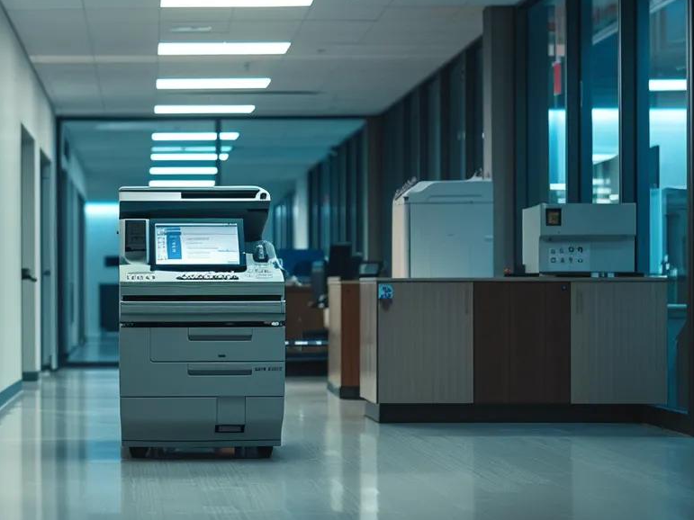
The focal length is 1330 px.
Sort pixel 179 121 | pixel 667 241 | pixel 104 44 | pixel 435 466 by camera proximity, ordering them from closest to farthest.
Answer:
1. pixel 435 466
2. pixel 667 241
3. pixel 104 44
4. pixel 179 121

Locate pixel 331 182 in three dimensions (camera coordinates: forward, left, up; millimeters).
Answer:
(17470, 206, 1018)

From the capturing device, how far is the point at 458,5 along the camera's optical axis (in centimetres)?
939

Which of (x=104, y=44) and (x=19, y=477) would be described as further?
(x=104, y=44)

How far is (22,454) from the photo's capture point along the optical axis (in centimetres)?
605

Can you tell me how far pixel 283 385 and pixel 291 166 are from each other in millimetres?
12574

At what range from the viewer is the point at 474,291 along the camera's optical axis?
7.74 meters

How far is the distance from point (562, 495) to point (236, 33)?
5900 mm

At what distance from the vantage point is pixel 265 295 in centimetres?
601

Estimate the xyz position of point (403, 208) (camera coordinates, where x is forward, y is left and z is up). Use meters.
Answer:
(8.59, -0.36, 0.33)

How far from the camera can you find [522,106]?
960 cm

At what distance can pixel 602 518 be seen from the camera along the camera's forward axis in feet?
14.6

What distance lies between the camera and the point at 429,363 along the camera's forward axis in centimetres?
774

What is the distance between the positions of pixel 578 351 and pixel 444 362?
0.76 meters

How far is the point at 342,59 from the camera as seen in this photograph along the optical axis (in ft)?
37.2

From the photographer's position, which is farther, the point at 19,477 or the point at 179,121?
the point at 179,121

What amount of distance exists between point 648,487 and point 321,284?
6.08 m

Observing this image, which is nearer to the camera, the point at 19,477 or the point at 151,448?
the point at 19,477

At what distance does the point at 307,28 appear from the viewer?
993cm

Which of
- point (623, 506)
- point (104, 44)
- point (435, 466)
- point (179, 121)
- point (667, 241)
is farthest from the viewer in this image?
point (179, 121)

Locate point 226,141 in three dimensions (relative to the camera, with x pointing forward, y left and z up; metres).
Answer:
(15.64, 1.42, 1.40)

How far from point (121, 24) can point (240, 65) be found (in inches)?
76.4

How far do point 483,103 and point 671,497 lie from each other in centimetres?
550
